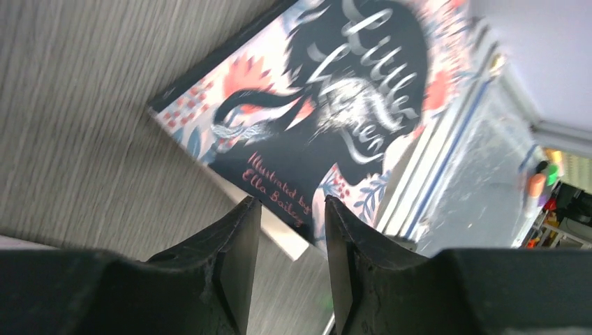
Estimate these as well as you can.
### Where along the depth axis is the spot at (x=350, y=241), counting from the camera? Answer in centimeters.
8.9

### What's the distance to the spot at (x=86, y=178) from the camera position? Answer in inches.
5.3

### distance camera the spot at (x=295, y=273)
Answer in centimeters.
24.6

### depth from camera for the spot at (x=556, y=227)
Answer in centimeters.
327.1

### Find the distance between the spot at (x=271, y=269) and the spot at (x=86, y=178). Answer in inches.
5.5

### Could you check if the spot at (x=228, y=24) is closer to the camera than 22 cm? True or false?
True.

